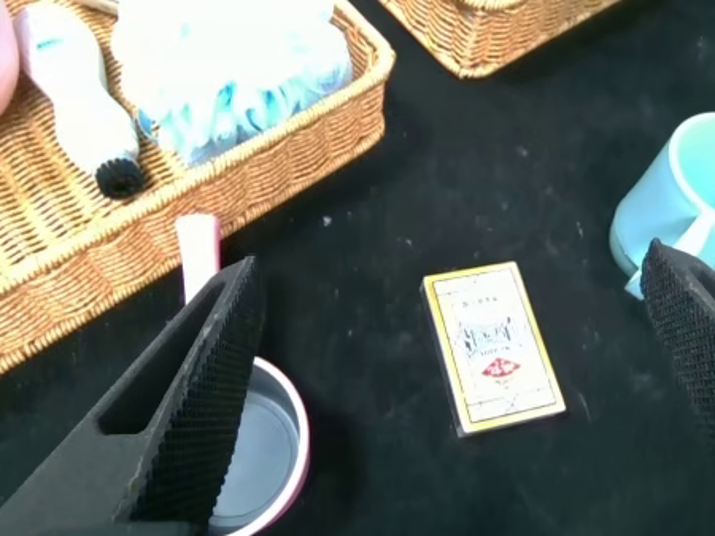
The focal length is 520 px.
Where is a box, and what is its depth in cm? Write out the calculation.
Position in the image: (493, 345)
Edge pixels: (476, 267), (513, 424)
Span in the image = √((513 − 476)² + (424 − 267)²) = 161 px
Physical span ≈ 9.7 cm
Distance from the camera = focal length × physical span / span in the image = 520 × 9.7 / 161 = 31.3 cm
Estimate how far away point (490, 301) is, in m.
0.32
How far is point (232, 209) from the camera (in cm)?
31.8
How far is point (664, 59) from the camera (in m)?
0.45
